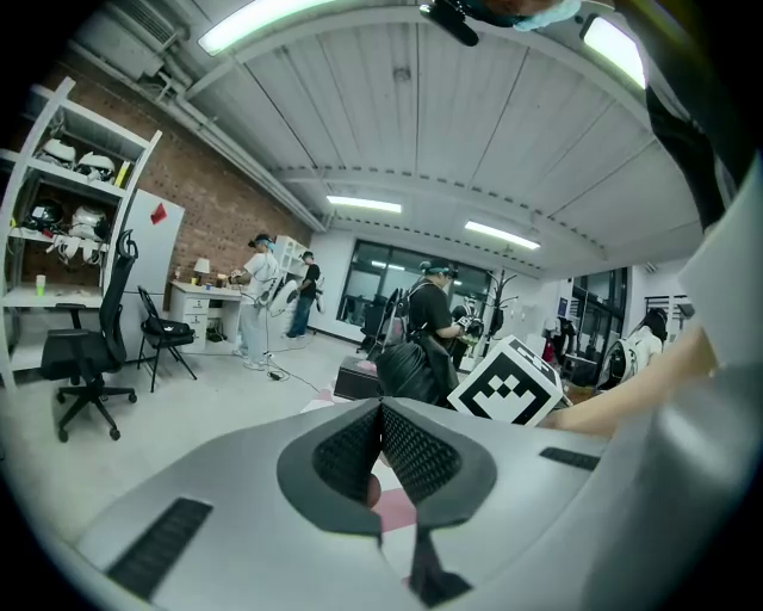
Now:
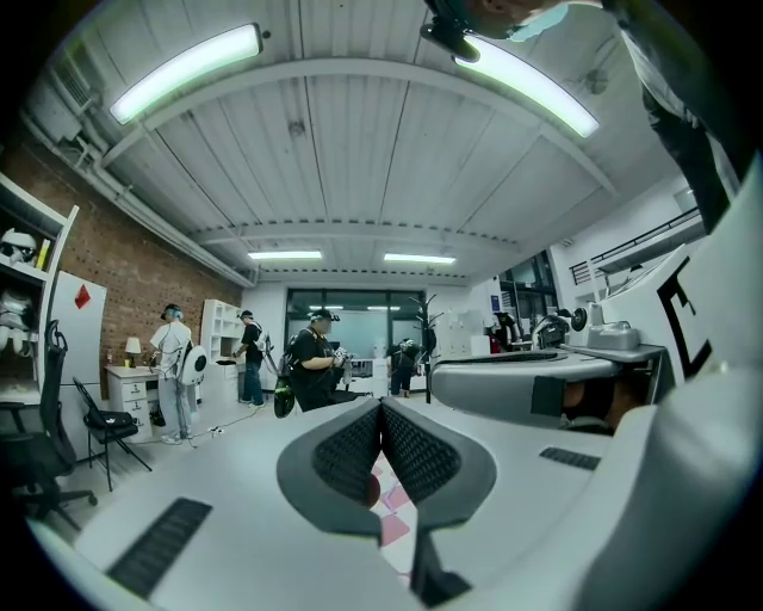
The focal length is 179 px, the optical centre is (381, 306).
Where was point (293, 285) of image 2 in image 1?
[363, 237]
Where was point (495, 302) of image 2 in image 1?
[563, 306]
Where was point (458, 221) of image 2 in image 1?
[551, 206]
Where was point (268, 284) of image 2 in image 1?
[338, 231]
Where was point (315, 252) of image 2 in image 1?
[395, 205]
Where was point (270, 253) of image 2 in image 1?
[348, 199]
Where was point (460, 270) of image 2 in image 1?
[539, 259]
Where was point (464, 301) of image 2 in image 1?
[533, 294]
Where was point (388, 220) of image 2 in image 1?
[478, 186]
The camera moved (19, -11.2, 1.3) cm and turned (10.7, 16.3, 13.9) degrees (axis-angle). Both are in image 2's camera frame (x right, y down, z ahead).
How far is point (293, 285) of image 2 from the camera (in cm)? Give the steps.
Match in image 1: (363, 237)
Lens distortion: small
Without the rotation = (363, 237) rotated by (-10.7, -16.3, -13.9) degrees = (298, 282)
Shift in x = 298 - 293 = 5 px, too small to triangulate
Depth by eye ≈ 422.0 cm
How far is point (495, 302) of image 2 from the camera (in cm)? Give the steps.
Match in image 1: (563, 306)
Lens distortion: too large to triangulate
Depth by eye ≈ 462.2 cm
